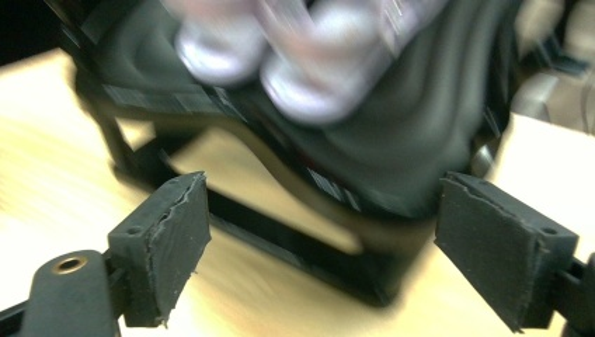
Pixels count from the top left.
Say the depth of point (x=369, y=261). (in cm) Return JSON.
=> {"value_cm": 22.4}
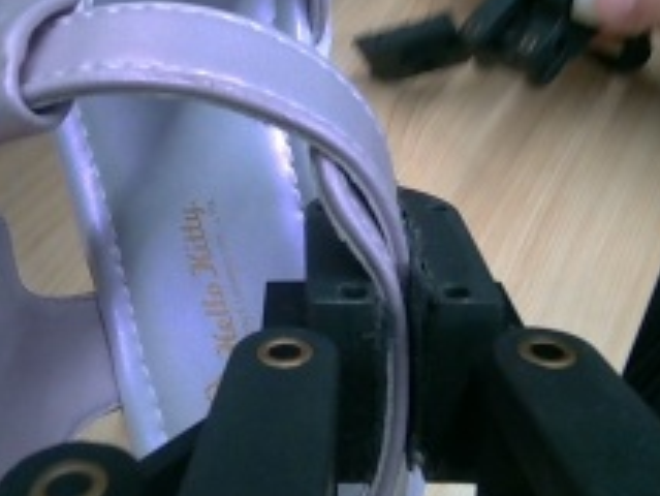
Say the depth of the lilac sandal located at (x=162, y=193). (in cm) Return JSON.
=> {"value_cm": 13.0}
